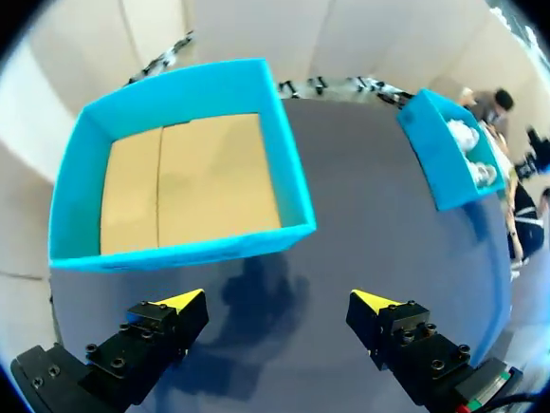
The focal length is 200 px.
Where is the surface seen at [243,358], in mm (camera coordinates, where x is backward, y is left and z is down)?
(-255, 53, 245)

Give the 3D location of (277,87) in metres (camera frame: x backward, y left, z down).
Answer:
(-1.452, -0.015, -0.980)

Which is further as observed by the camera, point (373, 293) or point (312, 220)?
point (373, 293)

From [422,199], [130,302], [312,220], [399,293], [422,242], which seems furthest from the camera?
[422,199]

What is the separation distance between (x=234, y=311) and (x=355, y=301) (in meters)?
0.242

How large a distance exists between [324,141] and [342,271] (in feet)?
0.862

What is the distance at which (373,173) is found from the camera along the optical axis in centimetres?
39.5

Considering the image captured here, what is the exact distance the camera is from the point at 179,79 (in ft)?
0.873

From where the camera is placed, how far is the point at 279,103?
0.791ft

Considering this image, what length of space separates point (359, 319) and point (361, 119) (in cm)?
49.4

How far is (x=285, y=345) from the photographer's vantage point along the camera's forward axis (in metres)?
0.270

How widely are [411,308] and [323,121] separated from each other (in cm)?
43.7

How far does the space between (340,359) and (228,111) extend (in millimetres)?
528

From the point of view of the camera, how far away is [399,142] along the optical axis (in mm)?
445

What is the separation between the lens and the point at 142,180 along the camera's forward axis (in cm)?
32.3

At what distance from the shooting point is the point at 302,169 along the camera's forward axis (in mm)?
374

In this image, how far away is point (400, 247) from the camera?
34.9 centimetres

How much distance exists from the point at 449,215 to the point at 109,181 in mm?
833

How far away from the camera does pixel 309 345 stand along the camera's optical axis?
0.898 feet

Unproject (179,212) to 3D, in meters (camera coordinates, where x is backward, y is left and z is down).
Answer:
(-0.314, 0.161, 0.008)

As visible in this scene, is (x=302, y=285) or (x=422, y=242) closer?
(x=302, y=285)

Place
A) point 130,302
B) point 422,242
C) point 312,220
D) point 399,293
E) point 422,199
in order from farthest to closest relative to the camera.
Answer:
point 422,199, point 422,242, point 399,293, point 130,302, point 312,220

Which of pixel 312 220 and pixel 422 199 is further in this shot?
pixel 422 199
